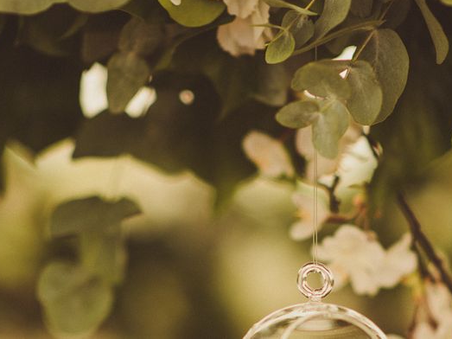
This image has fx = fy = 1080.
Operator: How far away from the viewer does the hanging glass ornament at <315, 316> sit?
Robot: 20.5 inches
